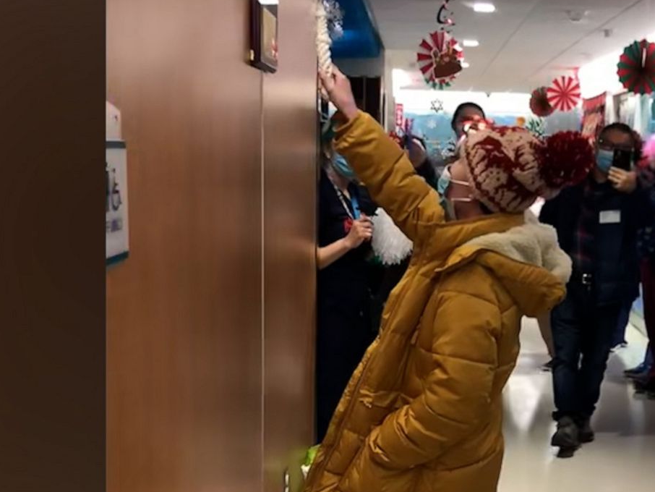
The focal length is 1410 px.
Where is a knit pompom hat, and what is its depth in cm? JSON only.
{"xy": [523, 165], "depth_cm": 364.8}
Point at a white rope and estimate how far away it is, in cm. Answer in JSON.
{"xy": [324, 41], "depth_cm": 390.2}
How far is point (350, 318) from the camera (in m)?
4.75
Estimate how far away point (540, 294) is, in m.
3.59
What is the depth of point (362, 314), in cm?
479.5
